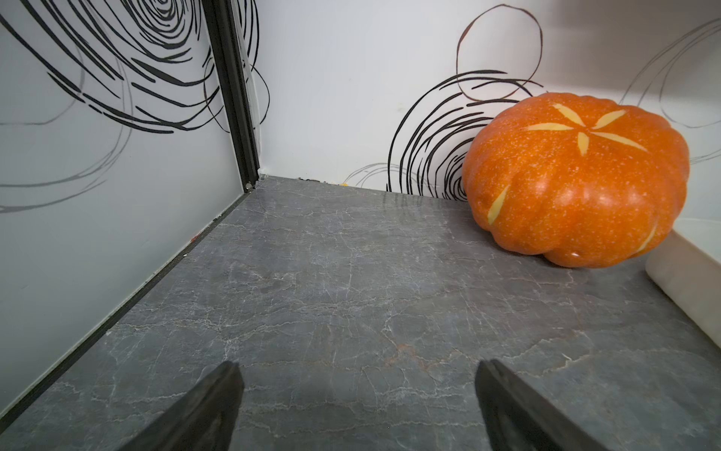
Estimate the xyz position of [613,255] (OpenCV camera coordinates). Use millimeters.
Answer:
(267, 26, 263)

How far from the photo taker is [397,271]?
302 mm

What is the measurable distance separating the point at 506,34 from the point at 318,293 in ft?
1.41

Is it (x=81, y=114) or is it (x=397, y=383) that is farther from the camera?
(x=81, y=114)

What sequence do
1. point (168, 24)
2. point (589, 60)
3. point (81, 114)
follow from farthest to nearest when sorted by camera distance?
point (589, 60), point (168, 24), point (81, 114)

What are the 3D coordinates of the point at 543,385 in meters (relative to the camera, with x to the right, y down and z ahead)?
(0.154, 0.121, 0.208)

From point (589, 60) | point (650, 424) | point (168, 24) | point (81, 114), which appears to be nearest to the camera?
point (650, 424)

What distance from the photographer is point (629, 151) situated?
25.3 centimetres

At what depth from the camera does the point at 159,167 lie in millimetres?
326

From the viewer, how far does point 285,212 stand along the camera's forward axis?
0.39 meters

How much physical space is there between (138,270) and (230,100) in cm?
28.6

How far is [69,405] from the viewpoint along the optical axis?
0.589ft

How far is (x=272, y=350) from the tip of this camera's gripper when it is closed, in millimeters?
152

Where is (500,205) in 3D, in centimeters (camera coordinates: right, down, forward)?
(16.6, -2.5, 29.4)

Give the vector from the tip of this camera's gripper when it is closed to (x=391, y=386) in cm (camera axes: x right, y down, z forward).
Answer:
(2.7, 6.8, 10.6)

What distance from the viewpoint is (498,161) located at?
29.7 centimetres

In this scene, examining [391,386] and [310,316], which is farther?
[310,316]

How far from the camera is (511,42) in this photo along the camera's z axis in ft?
1.21

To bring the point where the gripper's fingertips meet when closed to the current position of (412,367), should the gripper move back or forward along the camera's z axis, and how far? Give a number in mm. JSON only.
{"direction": "forward", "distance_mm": 119}

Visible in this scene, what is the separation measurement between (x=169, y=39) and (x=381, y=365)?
437 mm

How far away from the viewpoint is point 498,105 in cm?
40.8

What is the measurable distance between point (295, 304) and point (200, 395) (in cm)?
18.6

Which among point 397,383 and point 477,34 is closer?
point 397,383

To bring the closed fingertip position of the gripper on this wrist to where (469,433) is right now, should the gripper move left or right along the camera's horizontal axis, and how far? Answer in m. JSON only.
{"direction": "right", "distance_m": 0.080}

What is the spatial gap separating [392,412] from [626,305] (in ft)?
0.96

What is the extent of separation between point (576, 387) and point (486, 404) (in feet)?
0.64

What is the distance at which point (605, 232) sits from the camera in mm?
249
